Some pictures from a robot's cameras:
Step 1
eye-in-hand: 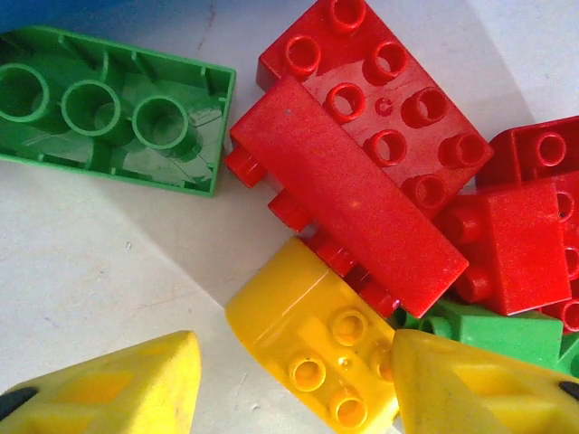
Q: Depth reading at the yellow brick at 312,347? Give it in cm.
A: 9.4 centimeters
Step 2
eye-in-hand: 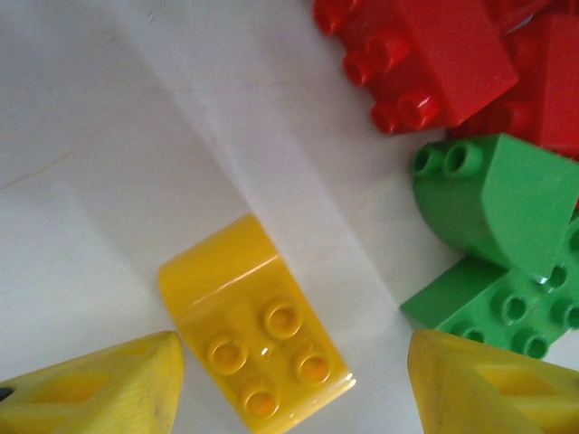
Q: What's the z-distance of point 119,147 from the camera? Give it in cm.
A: 9.6 centimeters
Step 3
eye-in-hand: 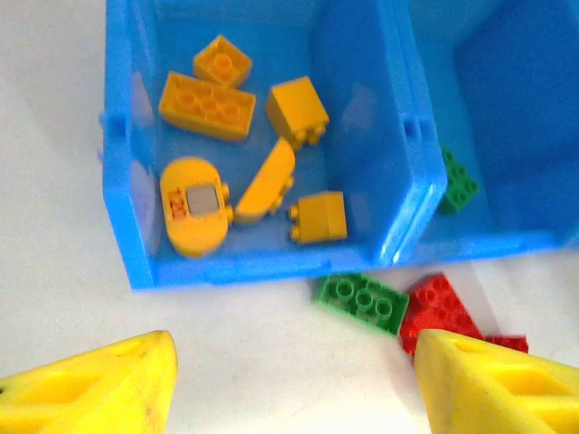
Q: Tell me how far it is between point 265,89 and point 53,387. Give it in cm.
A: 26.5 centimeters
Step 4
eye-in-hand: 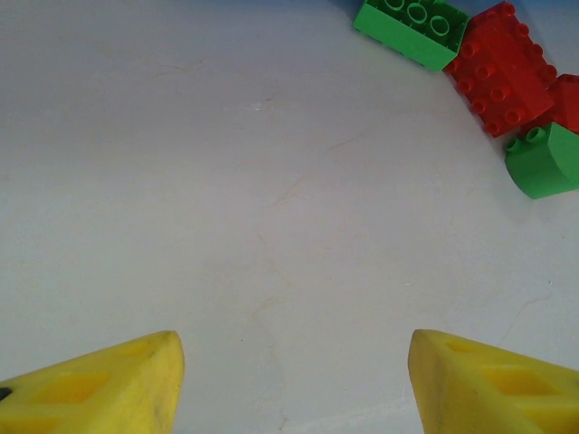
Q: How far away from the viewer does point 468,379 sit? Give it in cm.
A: 6.5 centimeters
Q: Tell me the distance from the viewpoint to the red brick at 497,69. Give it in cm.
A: 20.6 centimeters
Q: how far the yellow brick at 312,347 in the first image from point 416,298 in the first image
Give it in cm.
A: 3.0 centimeters
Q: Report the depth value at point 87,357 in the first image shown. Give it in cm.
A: 10.6 centimeters
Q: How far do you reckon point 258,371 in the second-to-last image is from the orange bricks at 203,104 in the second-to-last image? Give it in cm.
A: 19.2 centimeters
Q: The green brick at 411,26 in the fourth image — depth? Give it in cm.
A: 21.3 centimeters
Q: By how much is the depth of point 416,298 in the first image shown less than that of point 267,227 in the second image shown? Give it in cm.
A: 2.2 centimeters
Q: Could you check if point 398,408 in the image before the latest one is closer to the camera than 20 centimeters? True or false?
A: false
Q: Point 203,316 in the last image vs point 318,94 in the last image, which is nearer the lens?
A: point 203,316 in the last image
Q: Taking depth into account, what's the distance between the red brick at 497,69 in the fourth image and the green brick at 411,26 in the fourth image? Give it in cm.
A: 5.7 centimeters
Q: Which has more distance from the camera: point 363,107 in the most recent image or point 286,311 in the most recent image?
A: point 363,107 in the most recent image
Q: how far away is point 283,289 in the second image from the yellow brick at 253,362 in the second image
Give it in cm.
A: 1.9 centimeters
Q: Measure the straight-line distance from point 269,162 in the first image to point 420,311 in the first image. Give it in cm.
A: 5.1 centimeters
